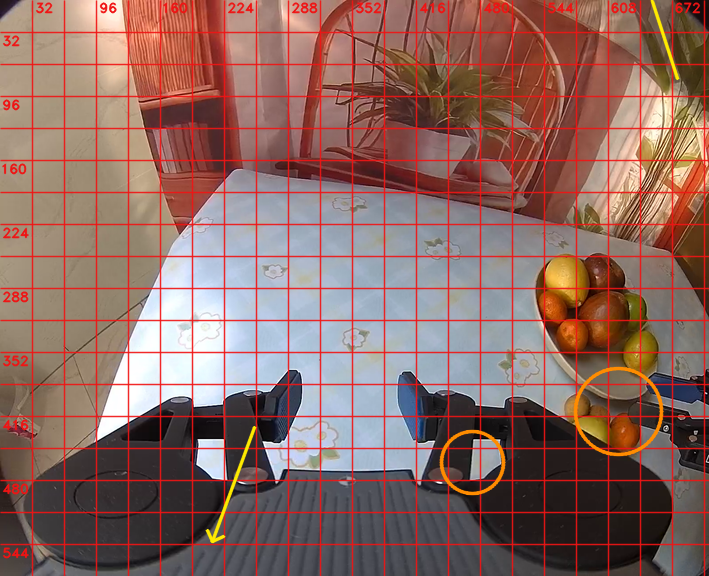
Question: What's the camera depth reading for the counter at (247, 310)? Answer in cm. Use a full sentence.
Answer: The counter at (247, 310) lies at roughly 29.3 cm from the camera.

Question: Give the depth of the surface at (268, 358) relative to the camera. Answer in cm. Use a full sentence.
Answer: The range from the camera to the surface at (268, 358) is 26.5 cm.

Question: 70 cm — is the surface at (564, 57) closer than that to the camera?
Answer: Yep.

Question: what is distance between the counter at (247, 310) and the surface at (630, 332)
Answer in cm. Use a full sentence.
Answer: The counter at (247, 310) and the surface at (630, 332) sit about 43.2 cm from each other.

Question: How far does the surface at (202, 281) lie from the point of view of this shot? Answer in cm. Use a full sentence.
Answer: The distance from the camera to the surface at (202, 281) is 31.2 cm.

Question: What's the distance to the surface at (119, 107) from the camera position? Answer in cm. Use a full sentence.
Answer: The surface at (119, 107) appears at a camera distance of 51.2 cm.

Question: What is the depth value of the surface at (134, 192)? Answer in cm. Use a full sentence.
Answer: The surface at (134, 192) lies at roughly 67.3 cm from the camera.

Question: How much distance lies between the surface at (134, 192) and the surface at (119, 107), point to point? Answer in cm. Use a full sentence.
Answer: A straight line from the surface at (134, 192) to the surface at (119, 107) would be 22.7 cm long.

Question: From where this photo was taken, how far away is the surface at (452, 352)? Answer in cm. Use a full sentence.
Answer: The scene depth at the surface at (452, 352) is 27.7 cm.

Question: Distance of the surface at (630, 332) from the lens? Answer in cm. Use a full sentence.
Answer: From the lens, the surface at (630, 332) is about 29.0 cm away.

